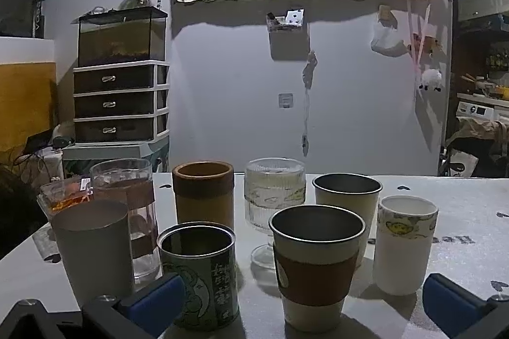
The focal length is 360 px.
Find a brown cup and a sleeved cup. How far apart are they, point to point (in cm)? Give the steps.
Brown cup: at (203, 195), depth ≈ 39.2 cm
Sleeved cup: at (315, 267), depth ≈ 29.3 cm
Difference across the image ≈ 13.4 cm
Depth difference = 39.2 − 29.3 = 9.9 cm
Distance = √(difference across the image² + depth difference²) = √(13.4² + 9.9²) = 16.7 cm
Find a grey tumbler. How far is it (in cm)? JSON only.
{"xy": [94, 250], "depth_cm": 26.7}
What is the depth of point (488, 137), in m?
1.415
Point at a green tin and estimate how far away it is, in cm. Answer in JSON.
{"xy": [201, 277], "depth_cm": 30.1}
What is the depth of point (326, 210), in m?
0.354
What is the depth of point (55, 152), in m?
1.093
